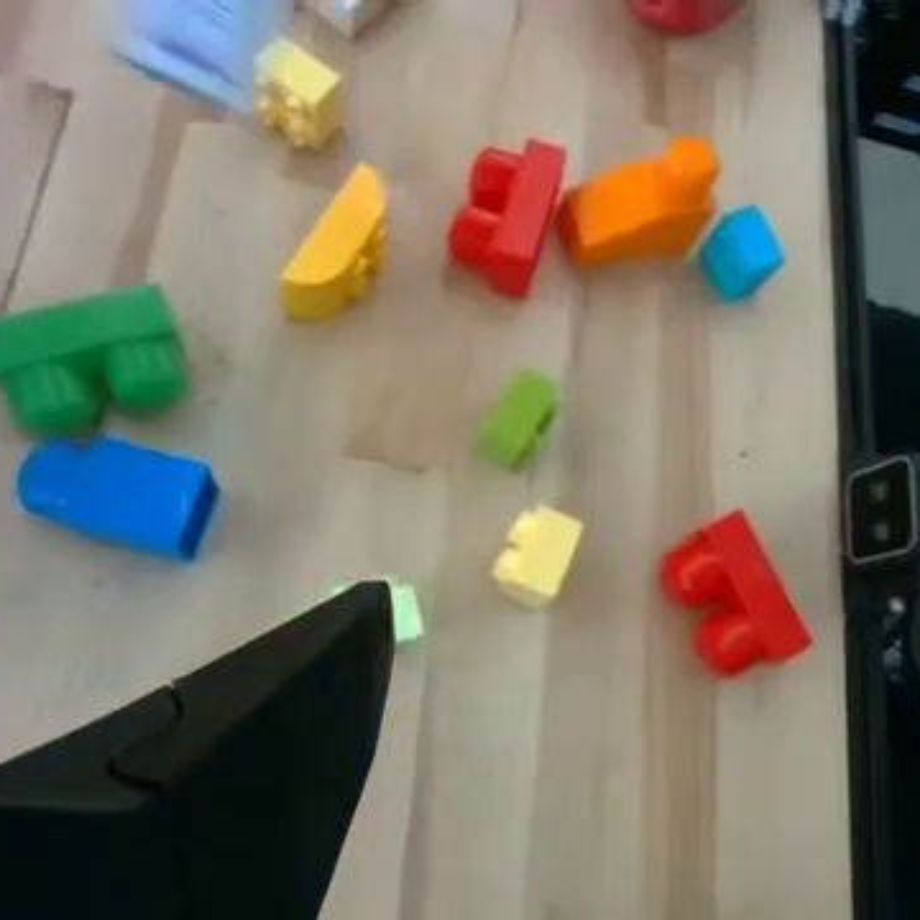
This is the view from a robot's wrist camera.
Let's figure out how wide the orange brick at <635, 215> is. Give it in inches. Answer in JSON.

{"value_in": 1.9}

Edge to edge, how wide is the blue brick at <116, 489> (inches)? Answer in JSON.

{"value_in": 1.4}

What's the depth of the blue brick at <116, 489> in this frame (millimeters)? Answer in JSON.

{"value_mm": 278}

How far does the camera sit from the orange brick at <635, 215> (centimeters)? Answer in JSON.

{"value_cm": 37.2}

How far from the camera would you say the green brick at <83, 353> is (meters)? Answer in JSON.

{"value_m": 0.290}

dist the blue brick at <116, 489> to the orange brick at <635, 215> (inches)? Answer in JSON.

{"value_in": 9.3}

